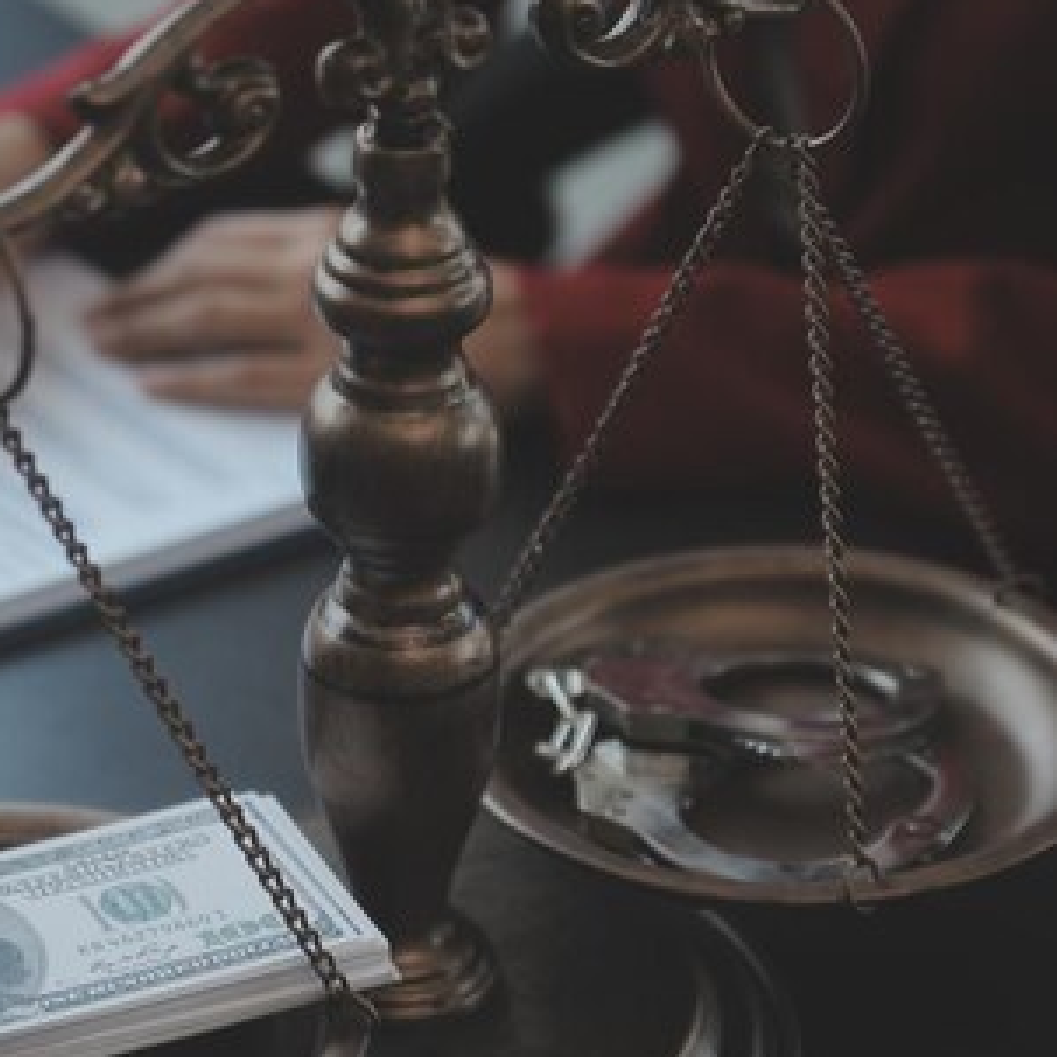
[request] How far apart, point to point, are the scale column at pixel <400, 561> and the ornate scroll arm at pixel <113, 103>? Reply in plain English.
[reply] Going straight from the scale column at pixel <400, 561> to the ornate scroll arm at pixel <113, 103> covers 0.124 m.
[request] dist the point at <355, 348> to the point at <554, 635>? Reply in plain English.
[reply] Between the point at <355, 348> and the point at <554, 635>, the distance is 0.176 m.
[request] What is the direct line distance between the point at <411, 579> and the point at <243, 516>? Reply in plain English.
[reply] The estimated distance from the point at <243, 516> to the point at <411, 579> is 0.286 m.
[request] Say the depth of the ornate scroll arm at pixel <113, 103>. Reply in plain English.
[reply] From the viewpoint of this photo, the ornate scroll arm at pixel <113, 103> is 0.833 m away.
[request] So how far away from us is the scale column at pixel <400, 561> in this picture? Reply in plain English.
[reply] The range from the camera to the scale column at pixel <400, 561> is 0.913 m.
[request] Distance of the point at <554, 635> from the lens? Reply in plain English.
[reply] The camera is separated from the point at <554, 635> by 1.052 m.
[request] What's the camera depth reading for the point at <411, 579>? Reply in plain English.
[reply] In this image, the depth of the point at <411, 579> is roughly 0.916 m.
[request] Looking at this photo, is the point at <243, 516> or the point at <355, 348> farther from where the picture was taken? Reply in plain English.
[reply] Comparing how far the point at <243, 516> and the point at <355, 348> are from the camera, the farther is the point at <243, 516>.
